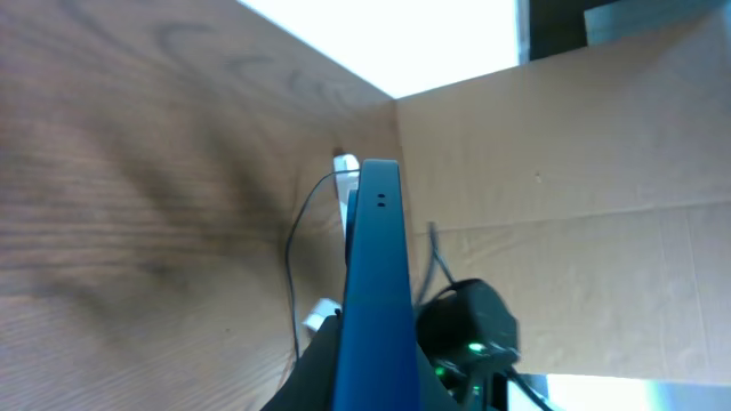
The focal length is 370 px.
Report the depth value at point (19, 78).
27.8cm
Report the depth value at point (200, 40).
44.8cm
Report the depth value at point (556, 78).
91.6cm
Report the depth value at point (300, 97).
64.5cm
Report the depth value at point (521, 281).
99.0cm
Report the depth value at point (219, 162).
45.2cm
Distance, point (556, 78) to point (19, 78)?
99.6cm
